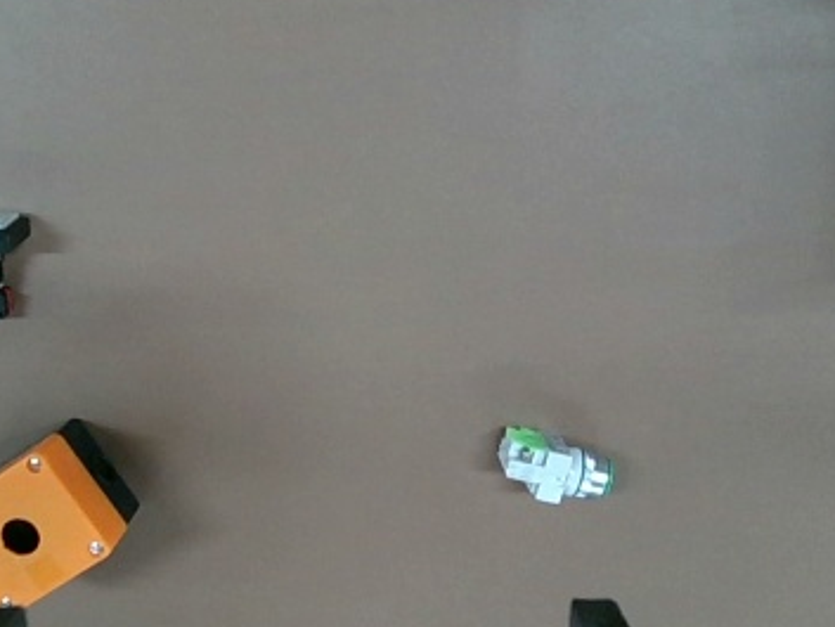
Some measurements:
(1) If this photo were cut into a left photo and a right photo, which one, right or left, would the green-capped white button at (549, 462) mostly be missing from? Return JSON.
Solution: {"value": "left"}
(2) If the photo were flipped vertically, which side would the green-capped white button at (549, 462) be on, right or left? Return JSON.
Solution: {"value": "right"}
